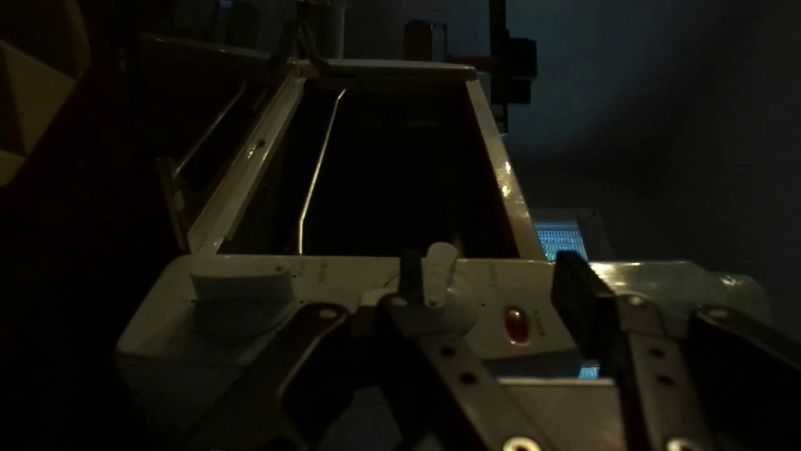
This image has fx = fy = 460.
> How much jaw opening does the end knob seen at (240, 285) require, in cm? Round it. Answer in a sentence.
The width of the end knob seen at (240, 285) is 4 cm.
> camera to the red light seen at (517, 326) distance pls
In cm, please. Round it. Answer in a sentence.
The camera is separated from the red light seen at (517, 326) by 18 cm.
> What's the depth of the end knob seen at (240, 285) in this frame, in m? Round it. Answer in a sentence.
Seen from the camera, the end knob seen at (240, 285) lies at a depth of 0.18 m.
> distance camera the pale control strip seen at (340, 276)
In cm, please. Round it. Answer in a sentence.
The distance between the lens and the pale control strip seen at (340, 276) is 20 cm.
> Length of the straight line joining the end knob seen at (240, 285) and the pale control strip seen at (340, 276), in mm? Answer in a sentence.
The straight-line distance between the end knob seen at (240, 285) and the pale control strip seen at (340, 276) is 43 mm.
